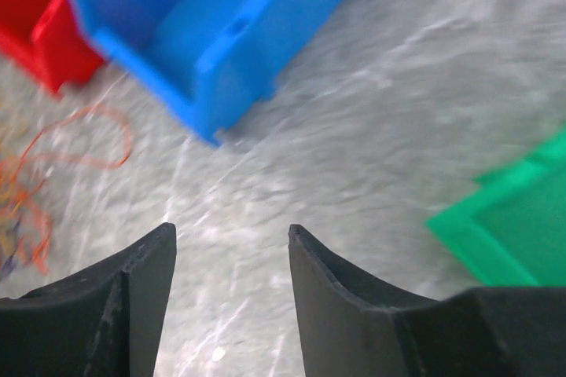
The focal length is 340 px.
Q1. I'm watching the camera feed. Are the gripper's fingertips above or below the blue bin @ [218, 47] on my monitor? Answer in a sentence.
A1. In the picture, the gripper's fingertips are below the blue bin @ [218, 47].

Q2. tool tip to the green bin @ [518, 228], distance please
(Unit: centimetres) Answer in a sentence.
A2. Measured at the fingertips, my distance to the green bin @ [518, 228] is 22.3 cm.

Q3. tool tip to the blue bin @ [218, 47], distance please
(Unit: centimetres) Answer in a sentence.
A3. Measured at the fingertips, my distance to the blue bin @ [218, 47] is 10.8 cm.

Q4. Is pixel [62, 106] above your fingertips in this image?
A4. Yes.

